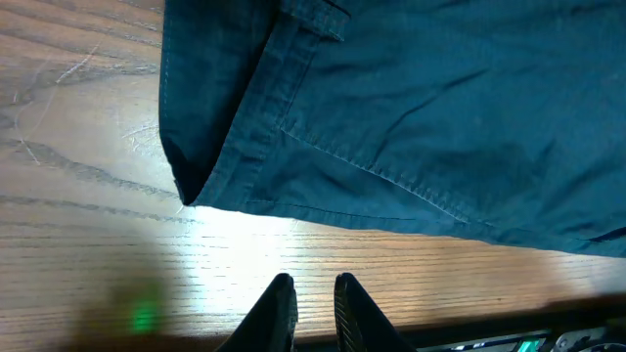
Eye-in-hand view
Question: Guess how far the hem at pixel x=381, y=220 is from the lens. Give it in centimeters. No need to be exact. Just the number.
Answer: 22

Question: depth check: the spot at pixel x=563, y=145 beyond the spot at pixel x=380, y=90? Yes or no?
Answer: yes

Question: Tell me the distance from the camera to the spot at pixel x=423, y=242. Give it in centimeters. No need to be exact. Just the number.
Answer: 25

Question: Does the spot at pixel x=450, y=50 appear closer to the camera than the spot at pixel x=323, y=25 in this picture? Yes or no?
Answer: no

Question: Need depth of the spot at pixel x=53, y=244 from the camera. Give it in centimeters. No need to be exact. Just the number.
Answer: 18

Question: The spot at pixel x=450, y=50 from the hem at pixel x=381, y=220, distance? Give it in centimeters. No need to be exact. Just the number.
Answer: 11

